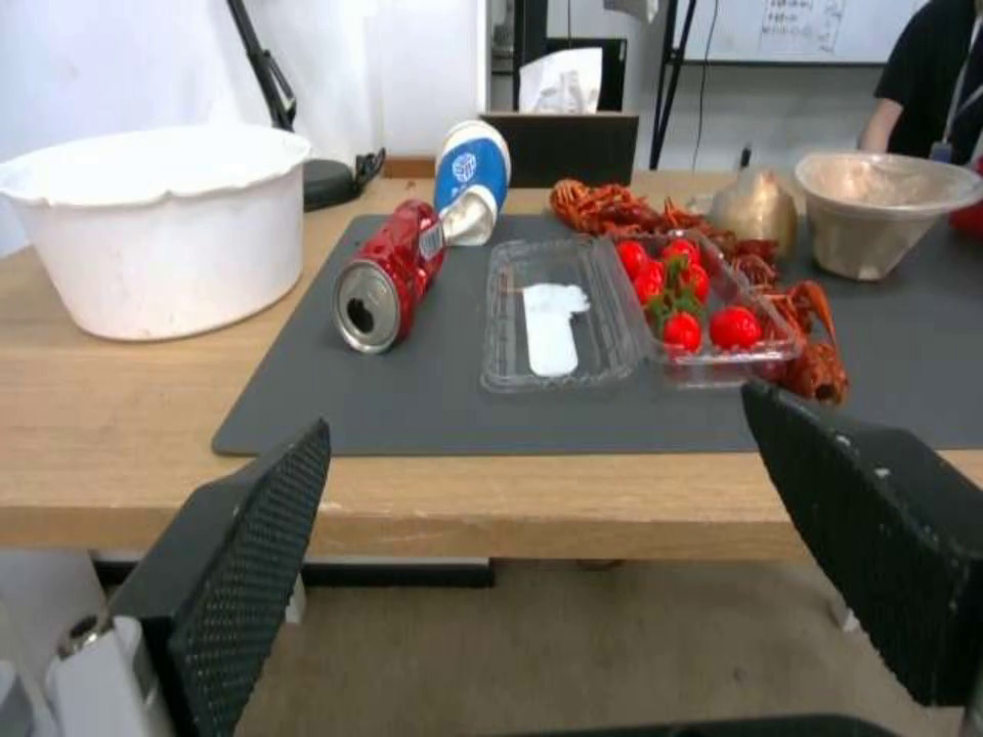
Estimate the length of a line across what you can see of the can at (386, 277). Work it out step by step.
Physical size ≈ 13.0 cm
Edges: (353, 347), (422, 202)
Size in pixels = √((422 - 353)² + (347 - 202)²) = 161 px
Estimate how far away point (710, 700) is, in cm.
101.0
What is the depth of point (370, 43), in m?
0.77
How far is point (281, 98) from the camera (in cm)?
67.2
